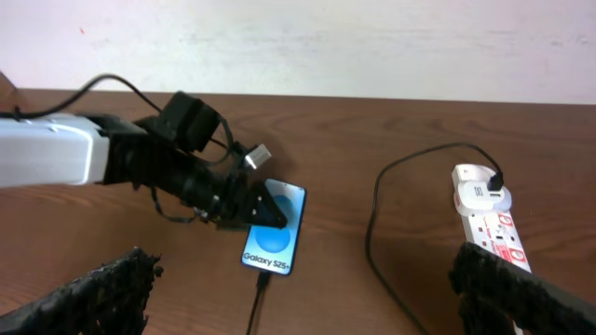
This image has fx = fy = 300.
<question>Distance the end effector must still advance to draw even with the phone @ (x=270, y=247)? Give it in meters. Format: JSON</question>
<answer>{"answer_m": 0.30}</answer>
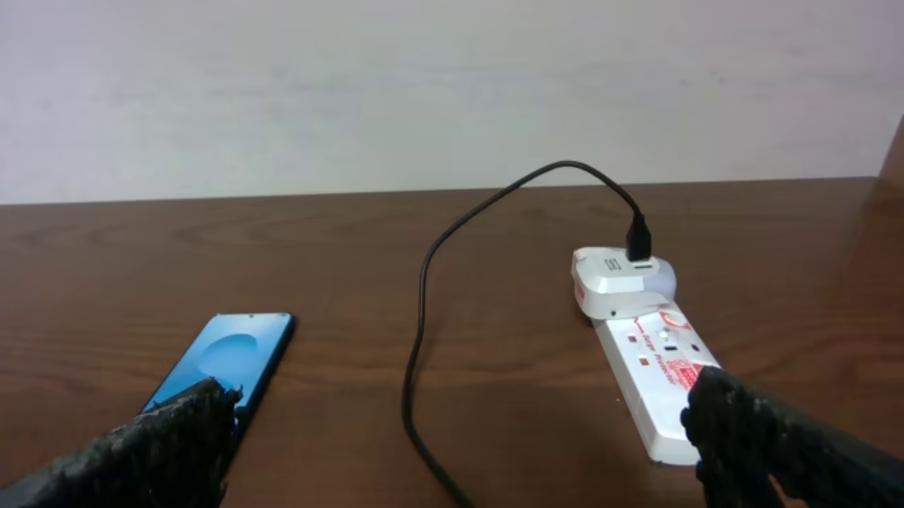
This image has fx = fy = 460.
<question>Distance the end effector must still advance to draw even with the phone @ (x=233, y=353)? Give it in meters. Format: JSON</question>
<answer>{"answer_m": 0.21}</answer>
